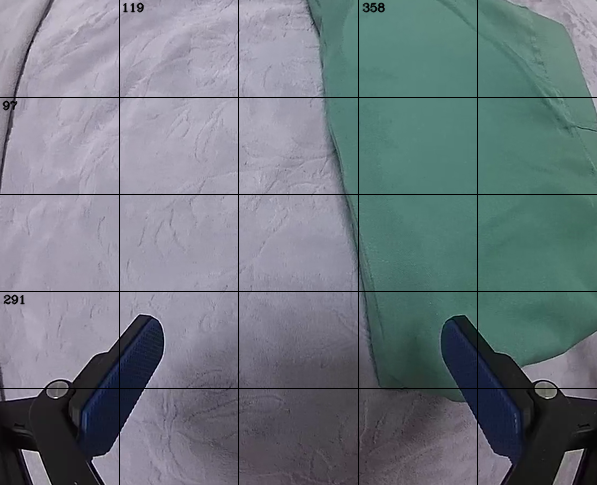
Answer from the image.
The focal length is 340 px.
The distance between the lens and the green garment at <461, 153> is 6.8 inches.
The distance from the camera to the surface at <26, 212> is 7.3 inches.
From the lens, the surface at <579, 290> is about 6.2 inches away.
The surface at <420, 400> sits 7.2 inches from the camera.
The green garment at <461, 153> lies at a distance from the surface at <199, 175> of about 6.3 inches.
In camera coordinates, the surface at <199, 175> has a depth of 8.0 inches.
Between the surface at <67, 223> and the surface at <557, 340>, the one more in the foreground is the surface at <557, 340>.
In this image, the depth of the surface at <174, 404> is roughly 6.9 inches.
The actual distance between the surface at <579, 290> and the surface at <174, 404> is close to 10.4 inches.
